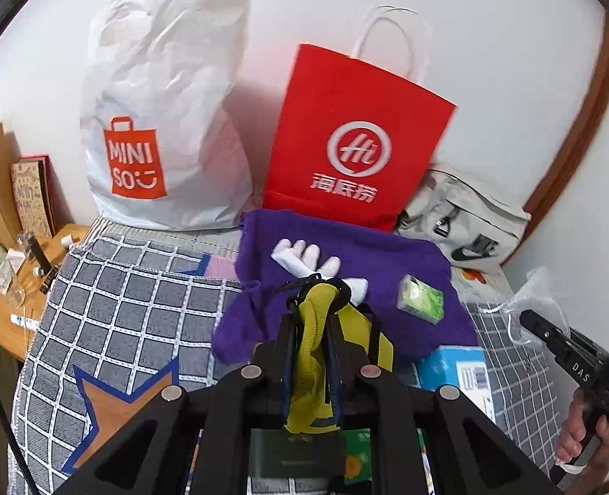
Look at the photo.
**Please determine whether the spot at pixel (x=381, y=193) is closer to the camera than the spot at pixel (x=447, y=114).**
No.

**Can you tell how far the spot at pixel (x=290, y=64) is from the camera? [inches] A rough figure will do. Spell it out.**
Thirteen inches.

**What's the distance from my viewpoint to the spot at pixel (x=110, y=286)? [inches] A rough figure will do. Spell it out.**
Ten inches.

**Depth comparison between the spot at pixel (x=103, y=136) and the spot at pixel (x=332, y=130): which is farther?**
The spot at pixel (x=332, y=130).

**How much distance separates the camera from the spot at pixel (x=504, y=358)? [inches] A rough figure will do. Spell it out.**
Thirteen inches.

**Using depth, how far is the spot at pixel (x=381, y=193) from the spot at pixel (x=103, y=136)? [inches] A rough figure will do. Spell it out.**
Fifteen inches.

